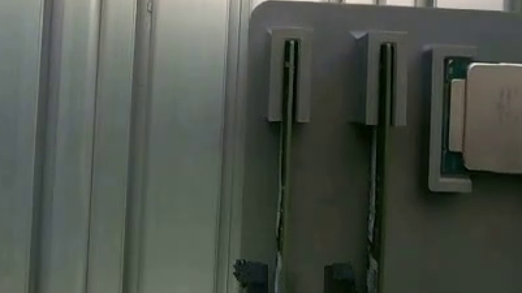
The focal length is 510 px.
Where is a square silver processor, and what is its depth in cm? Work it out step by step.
Location: (510, 117)
Endpoints: (510, 172), (512, 64)
Apparent size = √((512 - 510)² + (172 - 64)²) = 108 px
Actual size ≈ 4.2 cm
Distance = focal length × actual size / apparent size = 510 × 4.2 / 108 = 19.8 cm
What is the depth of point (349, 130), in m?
0.212
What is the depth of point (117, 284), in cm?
21.6
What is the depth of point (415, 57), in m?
0.213
